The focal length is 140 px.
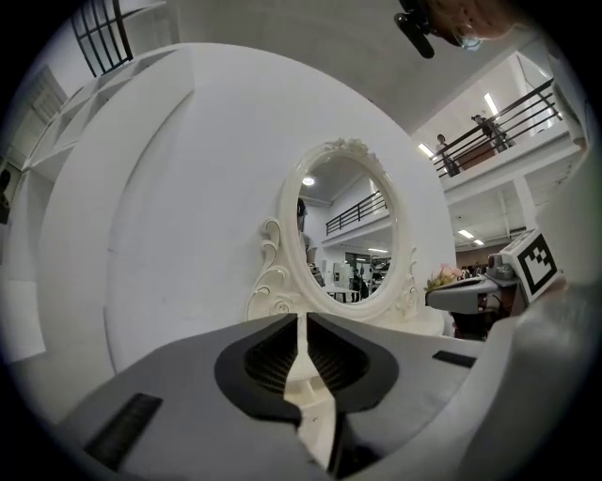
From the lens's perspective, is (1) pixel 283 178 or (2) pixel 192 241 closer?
(2) pixel 192 241

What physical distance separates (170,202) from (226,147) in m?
0.266

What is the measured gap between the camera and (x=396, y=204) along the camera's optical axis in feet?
1.810

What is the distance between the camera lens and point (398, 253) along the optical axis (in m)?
0.525

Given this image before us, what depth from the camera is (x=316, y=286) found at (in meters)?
0.368

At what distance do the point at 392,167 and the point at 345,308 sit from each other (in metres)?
0.741

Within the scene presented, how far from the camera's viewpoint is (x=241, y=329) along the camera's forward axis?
0.247 ft

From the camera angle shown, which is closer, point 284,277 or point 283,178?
point 284,277

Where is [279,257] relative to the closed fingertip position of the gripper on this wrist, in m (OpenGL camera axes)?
(-0.062, 0.009, -0.256)

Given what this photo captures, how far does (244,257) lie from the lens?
0.377 meters

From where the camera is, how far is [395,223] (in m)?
0.562

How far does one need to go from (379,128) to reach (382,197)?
565 millimetres

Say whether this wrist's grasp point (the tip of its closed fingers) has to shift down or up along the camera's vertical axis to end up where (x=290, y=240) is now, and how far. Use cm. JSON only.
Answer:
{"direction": "up", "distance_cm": 5.3}

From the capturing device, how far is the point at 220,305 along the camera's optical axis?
335 mm

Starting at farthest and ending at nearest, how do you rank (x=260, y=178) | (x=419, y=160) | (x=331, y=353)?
(x=419, y=160)
(x=260, y=178)
(x=331, y=353)

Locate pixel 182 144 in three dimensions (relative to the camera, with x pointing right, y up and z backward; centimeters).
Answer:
(-43.0, 35.6, -36.8)

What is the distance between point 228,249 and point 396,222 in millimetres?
665

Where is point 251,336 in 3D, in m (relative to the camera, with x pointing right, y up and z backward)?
(-0.027, -0.053, -0.067)

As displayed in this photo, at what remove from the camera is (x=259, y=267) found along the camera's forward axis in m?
0.383

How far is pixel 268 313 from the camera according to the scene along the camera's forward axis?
32.5 cm

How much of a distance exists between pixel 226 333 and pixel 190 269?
37.1cm

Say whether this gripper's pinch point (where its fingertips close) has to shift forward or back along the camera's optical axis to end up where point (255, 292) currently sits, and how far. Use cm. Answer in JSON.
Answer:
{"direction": "forward", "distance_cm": 21.9}

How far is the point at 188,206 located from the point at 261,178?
9.56 inches

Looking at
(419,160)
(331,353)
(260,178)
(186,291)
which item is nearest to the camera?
(331,353)

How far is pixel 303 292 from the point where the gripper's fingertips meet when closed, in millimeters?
264

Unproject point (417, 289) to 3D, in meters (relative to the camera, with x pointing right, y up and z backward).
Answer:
(0.504, -0.212, -0.494)

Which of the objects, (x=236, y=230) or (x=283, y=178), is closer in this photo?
(x=236, y=230)
